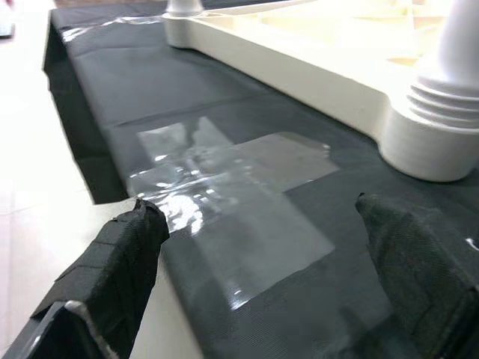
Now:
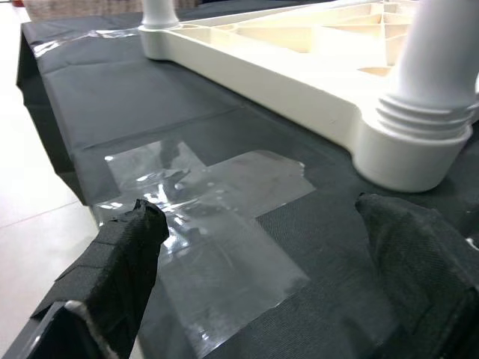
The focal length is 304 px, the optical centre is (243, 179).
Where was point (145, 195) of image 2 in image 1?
[177, 168]
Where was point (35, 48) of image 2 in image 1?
[64, 33]
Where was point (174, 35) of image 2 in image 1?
[198, 23]
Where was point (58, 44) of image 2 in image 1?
[86, 29]
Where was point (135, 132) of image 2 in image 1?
[165, 112]
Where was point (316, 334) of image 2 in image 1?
[342, 294]
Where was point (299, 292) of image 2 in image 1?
[325, 257]
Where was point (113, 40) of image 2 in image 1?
[139, 26]
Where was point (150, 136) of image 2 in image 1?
[179, 115]
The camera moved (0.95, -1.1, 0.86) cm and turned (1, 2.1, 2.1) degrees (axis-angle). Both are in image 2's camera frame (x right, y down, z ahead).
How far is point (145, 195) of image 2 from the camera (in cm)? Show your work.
In image 1: (177, 168)
Lens distortion: small
With the camera's turn undone = (177, 168) rotated by (-1, -2.1, -2.1) degrees = (165, 176)
Disparity in x = 165 - 145 = 20 px
Pixels from centre = 165 - 243 = -78 px
Depth = (focal length · move right - pixels from centre · move ahead) / disparity = (304 · 0.95 - (-78) · 0.86) / 20 = (288.8 - (-67.08)) / 20 = 355.88 / 20 = 17.8 cm
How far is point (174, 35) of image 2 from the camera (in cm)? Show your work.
In image 1: (198, 23)
Lens distortion: small
With the camera's turn undone = (198, 23) rotated by (-1, -2.1, -2.1) degrees = (181, 31)
Disparity in x = 181 - 174 = 7 px, too small to triangulate
Depth ≈ 34.5 cm
